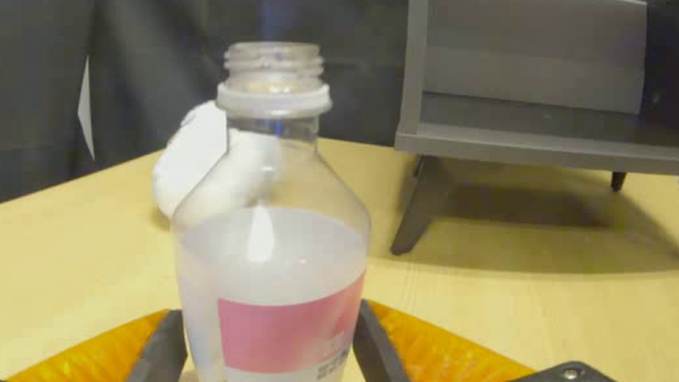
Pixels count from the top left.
camera to the bottle at 271,267 distance pls
In centimetres, please. Digits only.
10.9
How far from the camera would you say the spot at 94,153 is? In centimetres, please. Digits only.
95.4
What's the depth to the spot at 43,216? In centimetres, please. Digits only.
40.2
Tell me the distance between the camera and the spot at 166,73. In centimetres, please. Digits only.
84.7
How far is the bottle at 271,267 located from the spot at 426,374? In centimetres, please. Digits only.
5.8
Can you tell how much farther the camera is from the spot at 612,122 than from the spot at 443,317? In centimetres, please. Digits only.
11.3
What is the Euclidean distance between the spot at 166,73 and the spot at 478,220? In centimetres, please. Digits only.
74.4
